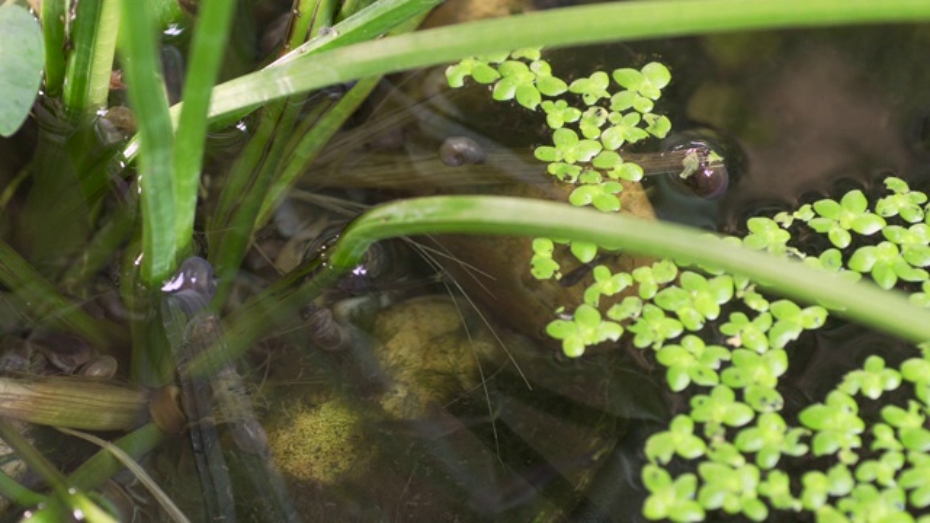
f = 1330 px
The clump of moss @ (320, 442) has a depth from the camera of 22.3 cm.
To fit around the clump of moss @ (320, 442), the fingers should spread 1.7 cm.
